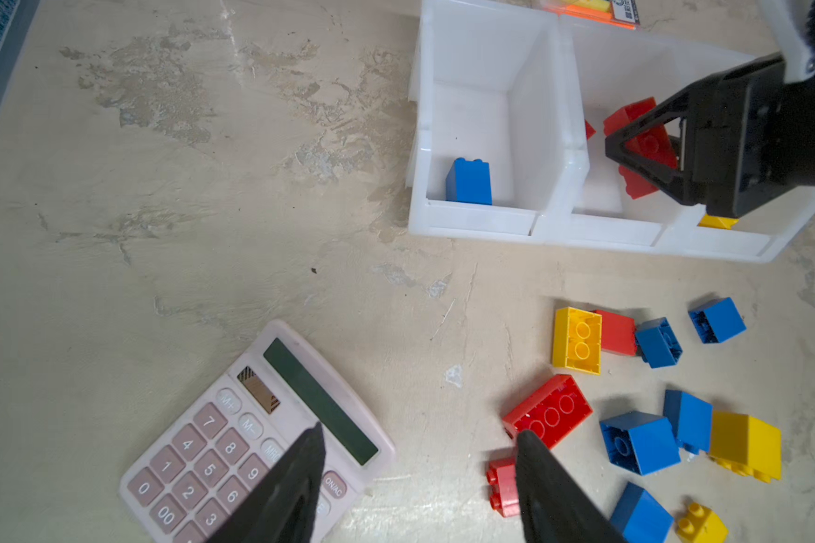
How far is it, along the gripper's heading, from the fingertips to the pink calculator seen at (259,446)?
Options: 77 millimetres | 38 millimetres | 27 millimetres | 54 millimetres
77 millimetres

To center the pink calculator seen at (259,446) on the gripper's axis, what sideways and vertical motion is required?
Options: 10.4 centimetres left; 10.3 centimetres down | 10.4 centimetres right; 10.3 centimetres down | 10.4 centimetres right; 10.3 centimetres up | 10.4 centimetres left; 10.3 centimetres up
10.4 centimetres left; 10.3 centimetres down

